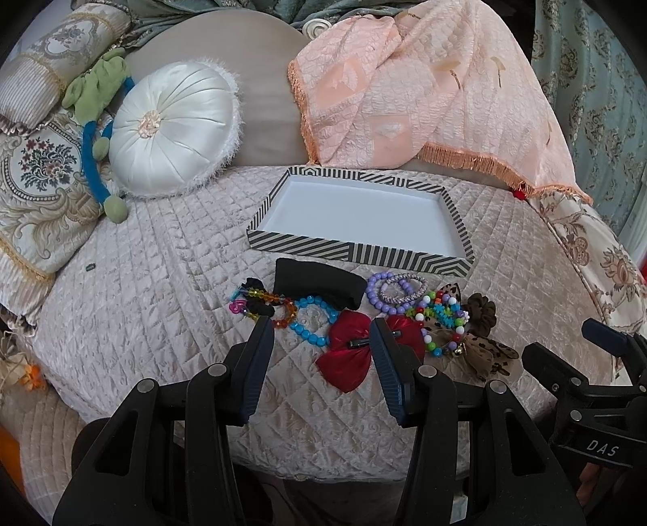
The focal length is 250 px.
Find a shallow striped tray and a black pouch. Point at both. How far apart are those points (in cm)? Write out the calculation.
Shallow striped tray: pixel (356, 252), depth ≈ 32.9 cm
Black pouch: pixel (320, 283), depth ≈ 26.9 cm
Difference in the image plane ≈ 6.1 cm
Depth difference = 32.9 - 26.9 = 6.0 cm
Distance = √(difference in the image plane² + depth difference²) = √(6.1² + 6.0²) = 8.6 cm
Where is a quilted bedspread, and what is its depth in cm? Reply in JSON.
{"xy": [154, 283], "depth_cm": 31.2}
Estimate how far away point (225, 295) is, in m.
0.304
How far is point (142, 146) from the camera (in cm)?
42.7
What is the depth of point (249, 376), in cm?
7.5
